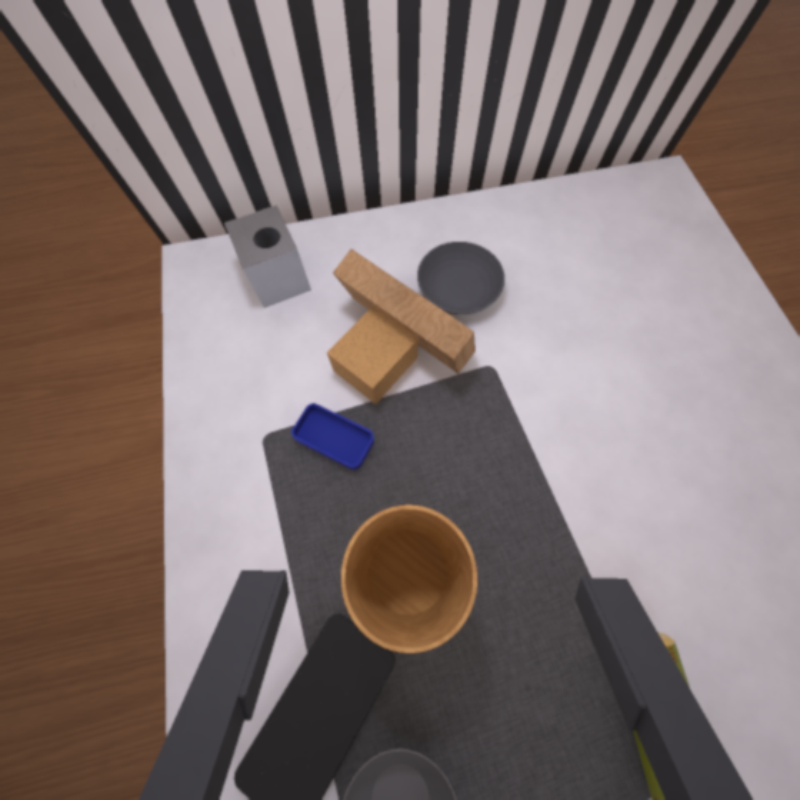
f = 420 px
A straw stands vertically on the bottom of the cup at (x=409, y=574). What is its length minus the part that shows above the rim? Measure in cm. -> 12.9cm
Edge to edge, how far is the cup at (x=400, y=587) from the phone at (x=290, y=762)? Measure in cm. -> 2.5cm
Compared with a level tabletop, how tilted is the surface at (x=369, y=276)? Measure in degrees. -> 17 degrees
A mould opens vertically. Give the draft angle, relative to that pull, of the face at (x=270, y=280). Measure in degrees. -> 0 degrees
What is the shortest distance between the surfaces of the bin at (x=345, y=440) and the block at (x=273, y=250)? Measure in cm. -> 15.8cm
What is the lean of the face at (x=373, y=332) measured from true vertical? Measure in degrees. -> 90 degrees
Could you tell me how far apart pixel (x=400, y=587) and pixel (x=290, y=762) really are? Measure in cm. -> 16.7cm
